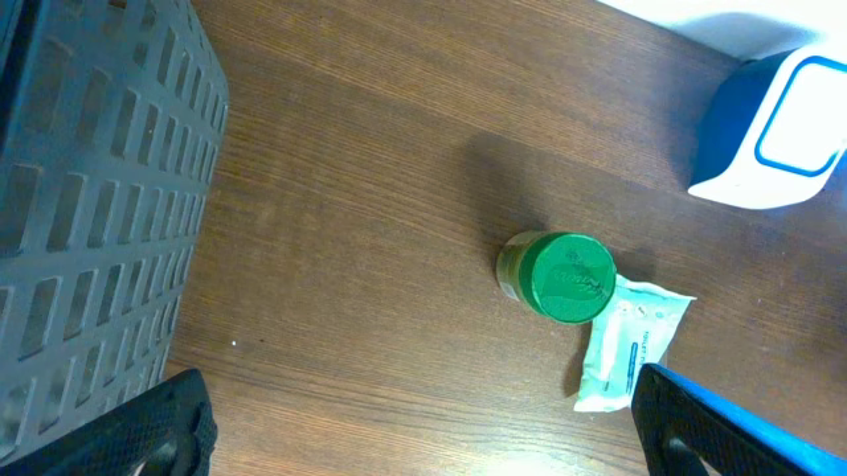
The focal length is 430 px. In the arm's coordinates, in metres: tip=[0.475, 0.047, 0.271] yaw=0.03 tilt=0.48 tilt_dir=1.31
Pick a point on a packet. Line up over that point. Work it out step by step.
Packet: at (633, 328)
Spot straight below the gripper: (374, 278)
Error right in the picture: about 0.231 m
Error up in the picture: about -0.044 m
Picture right, in the arm's axes = (cos(yaw), sin(yaw)) = (cos(0.03), sin(0.03)) = (1.000, 0.030)
Picture up, in the arm's axes = (-sin(yaw), cos(yaw)) = (-0.030, 1.000)
Move = error right * picture right + error up * picture up = 0.231 * (1.000, 0.030) + (-0.044) * (-0.030, 1.000) = (0.232, -0.037) m
Goal = tip + move = (0.475, 0.047) + (0.232, -0.037) = (0.707, 0.010) m
Distance to move = sqrt(0.232^2 + (-0.037)^2) = 0.235 m
Lined up before the move (within 0.02 m)? 0.235 >= 0.02, so no
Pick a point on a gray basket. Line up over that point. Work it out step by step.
Gray basket: at (115, 98)
Spot straight below the gripper: (374, 278)
Error right in the picture: about -0.105 m
Error up in the picture: about 0.086 m
Picture right, in the arm's axes = (cos(yaw), sin(yaw)) = (cos(0.03), sin(0.03)) = (1.000, 0.030)
Picture up, in the arm's axes = (-sin(yaw), cos(yaw)) = (-0.030, 1.000)
Move = error right * picture right + error up * picture up = -0.105 * (1.000, 0.030) + 0.086 * (-0.030, 1.000) = (-0.108, 0.083) m
Goal = tip + move = (0.475, 0.047) + (-0.108, 0.083) = (0.367, 0.130) m
Distance to move = sqrt((-0.108)^2 + 0.083^2) = 0.136 m
Lined up before the move (within 0.02 m)? 0.136 >= 0.02, so no
